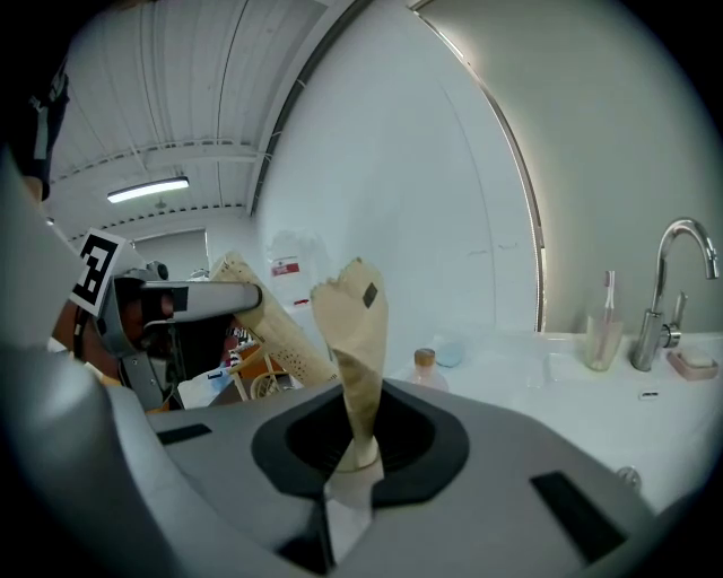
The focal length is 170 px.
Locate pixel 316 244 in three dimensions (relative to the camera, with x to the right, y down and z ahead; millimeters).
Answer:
(-304, -311, 1030)

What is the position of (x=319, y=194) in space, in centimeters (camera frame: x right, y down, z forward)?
(-27.5, -59.2, 91.7)

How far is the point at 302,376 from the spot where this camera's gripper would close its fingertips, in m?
0.09

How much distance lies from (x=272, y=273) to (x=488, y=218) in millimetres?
1150

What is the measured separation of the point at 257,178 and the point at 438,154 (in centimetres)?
300.8

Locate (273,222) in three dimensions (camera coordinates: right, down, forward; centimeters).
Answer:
(-114.5, -88.9, 190.3)

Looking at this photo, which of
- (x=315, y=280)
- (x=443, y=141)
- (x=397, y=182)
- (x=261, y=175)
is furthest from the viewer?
(x=261, y=175)

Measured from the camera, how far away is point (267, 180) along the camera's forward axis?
81.63 inches

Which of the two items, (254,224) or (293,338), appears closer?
(293,338)

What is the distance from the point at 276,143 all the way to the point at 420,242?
2.43 metres

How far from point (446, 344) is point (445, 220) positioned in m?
0.34

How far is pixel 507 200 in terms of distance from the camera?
288 millimetres

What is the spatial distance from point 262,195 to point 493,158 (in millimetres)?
3260

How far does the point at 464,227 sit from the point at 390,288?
0.32 m

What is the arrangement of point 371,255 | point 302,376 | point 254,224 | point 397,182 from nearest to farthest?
point 302,376, point 397,182, point 371,255, point 254,224

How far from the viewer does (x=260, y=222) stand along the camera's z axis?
2801 millimetres

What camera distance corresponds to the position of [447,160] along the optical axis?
365mm

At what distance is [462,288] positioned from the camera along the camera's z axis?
1.368 ft

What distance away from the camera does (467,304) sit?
1.357 ft

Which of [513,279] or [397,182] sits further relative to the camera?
[397,182]

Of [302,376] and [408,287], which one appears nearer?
[302,376]

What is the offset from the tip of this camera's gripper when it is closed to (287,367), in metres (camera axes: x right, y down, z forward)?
(-0.073, 0.024, 0.053)

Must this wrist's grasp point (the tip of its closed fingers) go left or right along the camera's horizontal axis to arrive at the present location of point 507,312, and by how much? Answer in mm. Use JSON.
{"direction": "right", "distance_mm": 346}

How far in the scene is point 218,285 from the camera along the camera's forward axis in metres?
0.12

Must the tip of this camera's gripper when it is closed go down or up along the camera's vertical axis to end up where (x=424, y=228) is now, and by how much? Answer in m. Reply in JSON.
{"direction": "up", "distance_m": 0.245}

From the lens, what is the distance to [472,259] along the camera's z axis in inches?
15.07

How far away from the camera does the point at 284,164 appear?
4.578ft
